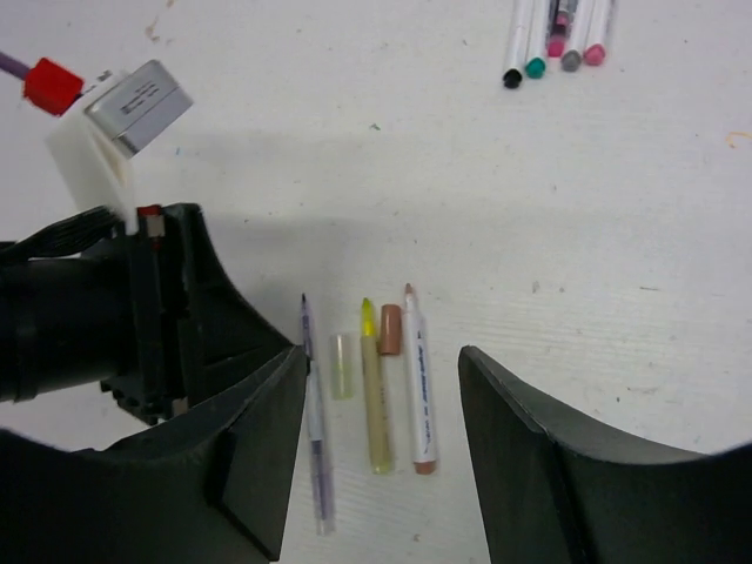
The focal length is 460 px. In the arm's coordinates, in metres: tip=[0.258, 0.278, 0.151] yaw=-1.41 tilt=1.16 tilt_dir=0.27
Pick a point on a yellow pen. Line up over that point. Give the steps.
Yellow pen: pixel (377, 420)
Spot straight below the gripper: (437, 379)
Error right in the image ≈ -0.035 m
Error up in the image ≈ -0.024 m
Image right, in the arm's axes = (cos(yaw), sin(yaw)) = (cos(-1.41), sin(-1.41)) = (0.160, -0.987)
Image up, in the arm's axes = (-sin(yaw), cos(yaw)) = (0.987, 0.160)
Move = error right × image right + error up × image up = -0.035 × (0.160, -0.987) + (-0.024) × (0.987, 0.160) = (-0.029, 0.031) m
Goal = tip + move = (0.258, 0.278) + (-0.029, 0.031) = (0.229, 0.309) m
Length of the move = √((-0.029)² + 0.031²) = 0.042 m
Lined up before moving (within 0.02 m)? 0.042 ≥ 0.02, so no
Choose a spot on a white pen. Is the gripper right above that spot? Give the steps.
White pen: pixel (418, 381)
Spot straight below the gripper: (437, 379)
Error right in the image ≈ -0.011 m
Error up in the image ≈ -0.002 m
Image right, in the arm's axes = (cos(yaw), sin(yaw)) = (cos(-1.41), sin(-1.41)) = (0.160, -0.987)
Image up, in the arm's axes = (-sin(yaw), cos(yaw)) = (0.987, 0.160)
Move = error right × image right + error up × image up = -0.011 × (0.160, -0.987) + (-0.002) × (0.987, 0.160) = (-0.004, 0.011) m
Goal = tip + move = (0.258, 0.278) + (-0.004, 0.011) = (0.254, 0.289) m
Length of the move = √((-0.004)² + 0.011²) = 0.012 m
Lined up (within 0.02 m)? 0.012 < 0.02, so yes
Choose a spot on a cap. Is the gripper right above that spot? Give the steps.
Cap: pixel (390, 347)
Spot straight below the gripper: (437, 379)
Error right in the image ≈ -0.026 m
Error up in the image ≈ 0.018 m
Image right, in the arm's axes = (cos(yaw), sin(yaw)) = (cos(-1.41), sin(-1.41)) = (0.160, -0.987)
Image up, in the arm's axes = (-sin(yaw), cos(yaw)) = (0.987, 0.160)
Move = error right × image right + error up × image up = -0.026 × (0.160, -0.987) + 0.018 × (0.987, 0.160) = (0.014, 0.029) m
Goal = tip + move = (0.258, 0.278) + (0.014, 0.029) = (0.272, 0.307) m
Length of the move = √(0.014² + 0.029²) = 0.032 m
Lined up (within 0.02 m)? 0.032 ≥ 0.02, so no
